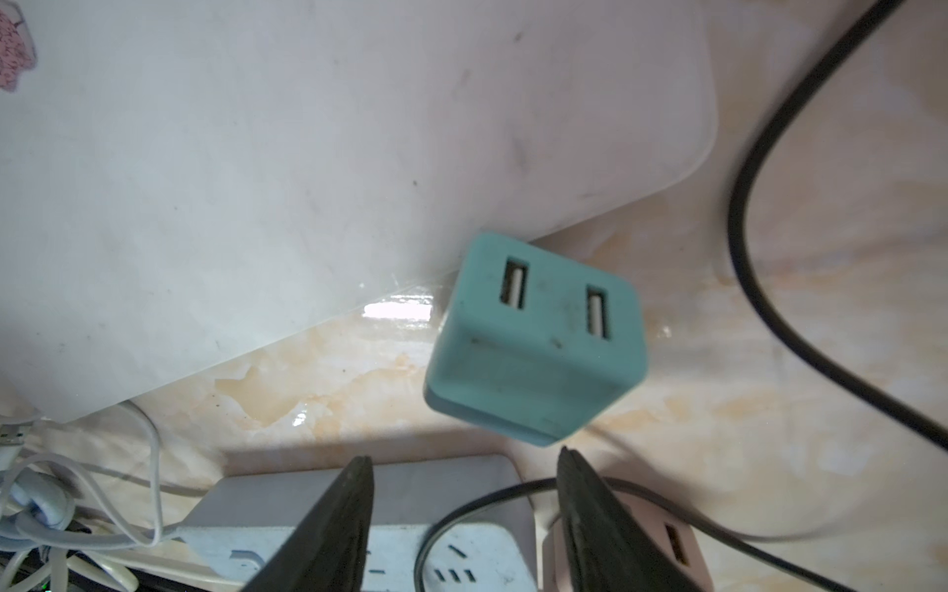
the teal charger side-to-side offset: Right 1.4 cm
fingertips to the pale grey power strip along approach axis: 3.2 cm
range to the teal charger: 6.7 cm
gripper-frame vertical shift to the pale grey power strip: Down 6.7 cm
